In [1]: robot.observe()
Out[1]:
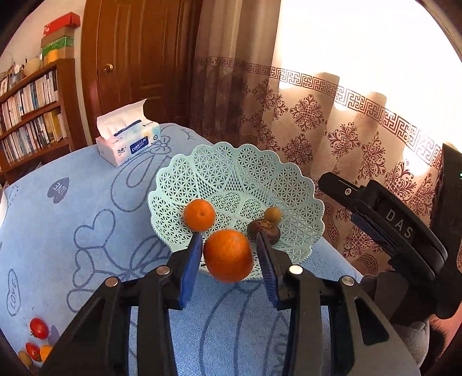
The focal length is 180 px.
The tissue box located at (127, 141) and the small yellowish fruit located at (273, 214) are 29.7 centimeters apart.
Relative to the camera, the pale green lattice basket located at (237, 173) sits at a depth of 29.6 centimeters.
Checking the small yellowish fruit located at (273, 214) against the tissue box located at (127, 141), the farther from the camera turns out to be the tissue box.
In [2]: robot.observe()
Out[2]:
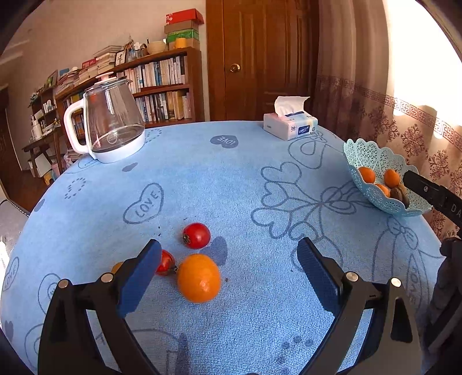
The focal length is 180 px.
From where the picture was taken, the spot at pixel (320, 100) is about 91.5 centimeters away.
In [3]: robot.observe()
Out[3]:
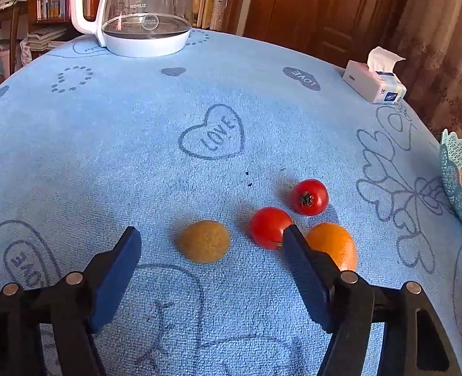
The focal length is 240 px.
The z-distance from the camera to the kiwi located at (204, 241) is 13.1 centimeters.
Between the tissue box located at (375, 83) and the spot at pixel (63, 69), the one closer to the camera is the spot at pixel (63, 69).
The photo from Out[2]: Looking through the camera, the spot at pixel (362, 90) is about 64.8 centimeters away.
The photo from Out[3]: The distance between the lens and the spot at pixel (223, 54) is 35.1 centimeters.
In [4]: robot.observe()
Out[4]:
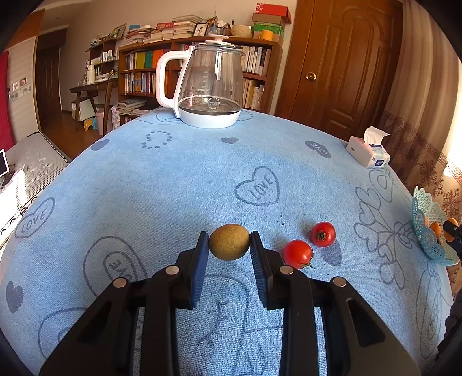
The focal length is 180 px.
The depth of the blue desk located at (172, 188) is 20.6 centimeters.
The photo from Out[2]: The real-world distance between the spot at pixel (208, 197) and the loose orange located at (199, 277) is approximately 13.4 centimeters.
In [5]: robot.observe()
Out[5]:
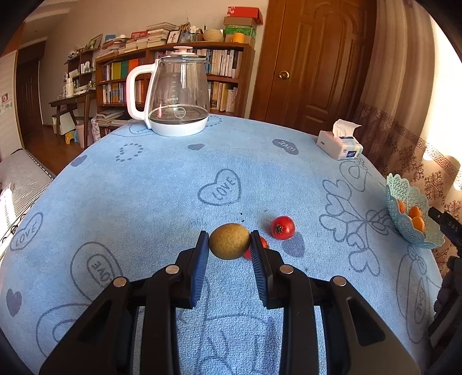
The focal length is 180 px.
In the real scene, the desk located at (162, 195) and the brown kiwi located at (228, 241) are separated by 14.5 centimeters, point to point.
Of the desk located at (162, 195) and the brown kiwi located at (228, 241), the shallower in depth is the brown kiwi.
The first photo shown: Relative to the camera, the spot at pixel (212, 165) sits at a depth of 28.7 centimeters.
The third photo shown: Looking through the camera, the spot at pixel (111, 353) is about 9.2 centimeters away.
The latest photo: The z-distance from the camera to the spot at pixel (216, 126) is 43.9 centimeters.
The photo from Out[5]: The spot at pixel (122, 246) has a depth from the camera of 15.8 centimeters.
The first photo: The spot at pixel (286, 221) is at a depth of 24.1 centimeters.
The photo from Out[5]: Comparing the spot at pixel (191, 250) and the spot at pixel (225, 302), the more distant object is the spot at pixel (225, 302).
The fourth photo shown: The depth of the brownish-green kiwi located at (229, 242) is 11.2 centimeters.
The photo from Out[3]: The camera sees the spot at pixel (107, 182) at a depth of 15.8 centimeters.
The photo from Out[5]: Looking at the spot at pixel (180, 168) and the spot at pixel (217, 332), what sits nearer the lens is the spot at pixel (217, 332).
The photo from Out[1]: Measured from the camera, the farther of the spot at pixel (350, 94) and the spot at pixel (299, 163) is the spot at pixel (299, 163).
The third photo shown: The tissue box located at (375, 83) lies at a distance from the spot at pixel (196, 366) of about 47.4 centimeters.
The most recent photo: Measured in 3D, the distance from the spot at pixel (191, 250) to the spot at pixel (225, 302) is 7.7 centimeters.
